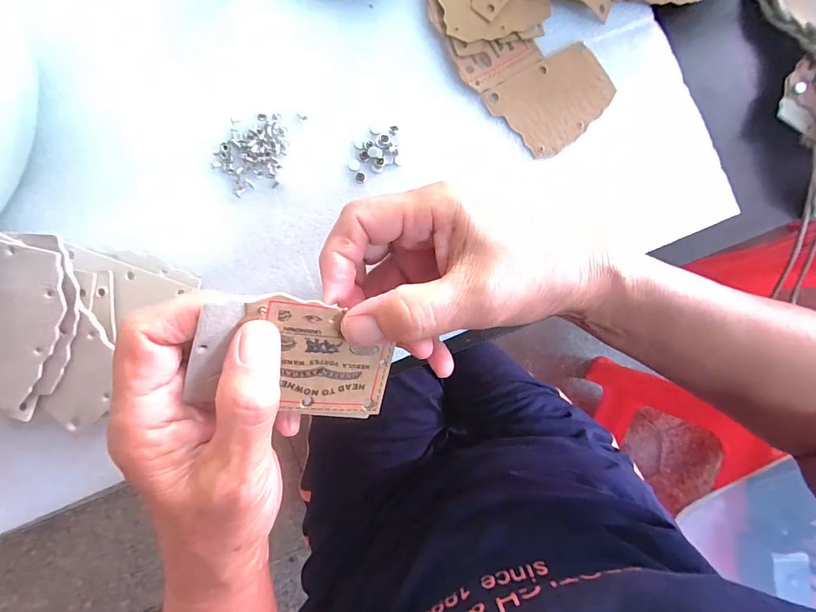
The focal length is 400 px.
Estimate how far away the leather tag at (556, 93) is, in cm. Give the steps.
Endpoints: (510, 128), (602, 67)
Physical size: about 7.1 cm
Apparent size = sqrt((602 - 510)^2 + (128 - 67)^2) = 110 px
Depth = focal length * physical size / apparent size = 400 * 7.1 / 110 = 25.8 cm
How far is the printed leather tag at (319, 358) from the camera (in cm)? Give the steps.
Endpoints: (247, 304), (377, 414)
Physical size: about 7.7 cm
Apparent size = sqrt((377 - 247)^2 + (414 - 304)^2) = 170 px
Depth = focal length * physical size / apparent size = 400 * 7.7 / 170 = 18.1 cm
